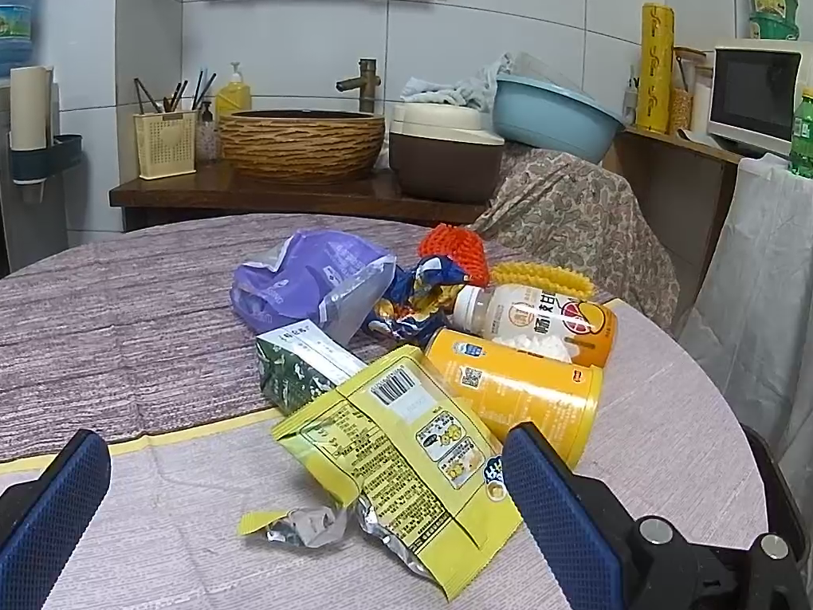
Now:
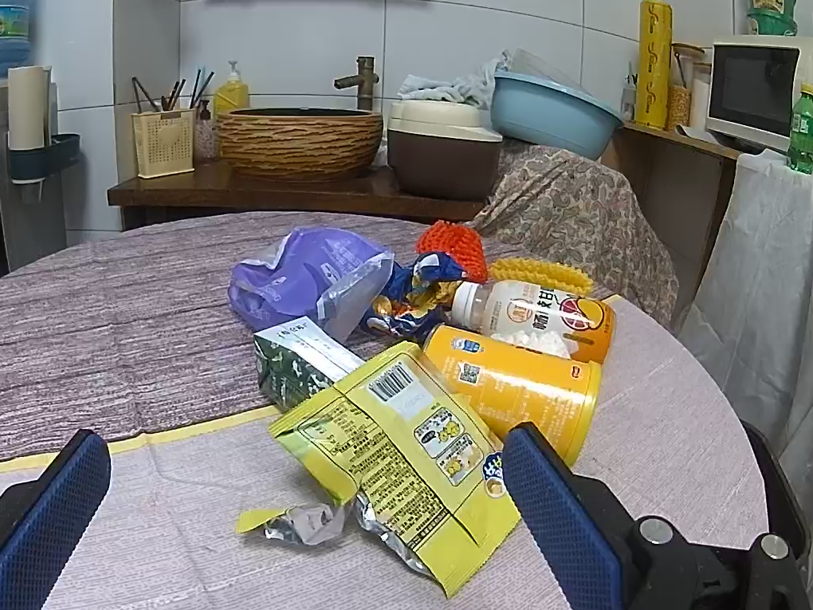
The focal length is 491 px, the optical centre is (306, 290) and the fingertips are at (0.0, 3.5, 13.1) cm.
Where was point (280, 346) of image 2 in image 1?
[282, 349]
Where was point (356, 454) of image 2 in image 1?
[358, 457]
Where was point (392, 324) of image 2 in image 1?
[394, 327]
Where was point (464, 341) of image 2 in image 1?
[466, 345]
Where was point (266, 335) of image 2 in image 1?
[268, 338]
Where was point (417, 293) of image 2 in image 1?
[419, 296]
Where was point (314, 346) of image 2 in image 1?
[316, 349]
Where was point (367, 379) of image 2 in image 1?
[370, 382]
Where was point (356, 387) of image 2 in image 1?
[358, 391]
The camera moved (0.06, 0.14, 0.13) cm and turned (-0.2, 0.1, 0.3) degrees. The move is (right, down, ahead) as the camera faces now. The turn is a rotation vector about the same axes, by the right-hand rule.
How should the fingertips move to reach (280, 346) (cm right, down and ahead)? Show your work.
In image 1: (282, 349)
Lens distortion: small
Corrected for the turn = (282, 349) rotated by (0.2, -0.1, -0.3) degrees = (281, 347)
Shift in x = 281 - 280 = 1 px, too small to triangulate
Depth by eye ~ 30.9 cm
Right of the camera = (x - centre x) * depth / focal length = (280 - 306) * 30.9 / 491 = -1.6 cm
Down from the camera = (y - centre y) * depth / focal length = (346 - 290) * 30.9 / 491 = 3.5 cm
From the fingertips = (right, down, depth) - fingertips = (-1.6, 3.5, 30.9) - (0.0, 3.5, 13.1) = (-1.6, 0.0, 17.8) cm
Between the fingers? no
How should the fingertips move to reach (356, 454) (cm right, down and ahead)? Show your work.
In image 1: (358, 457)
Lens distortion: small
Corrected for the turn = (358, 457) rotated by (0.2, -0.1, -0.3) degrees = (358, 455)
Shift in x = 358 - 356 = 2 px, too small to triangulate
Depth by eye ~ 22.8 cm
Right of the camera ~ 2.4 cm
Down from the camera ~ 7.9 cm
From the fingertips = (right, down, depth) - fingertips = (2.4, 7.9, 22.8) - (0.0, 3.5, 13.1) = (2.4, 4.4, 9.7) cm
Between the fingers? no
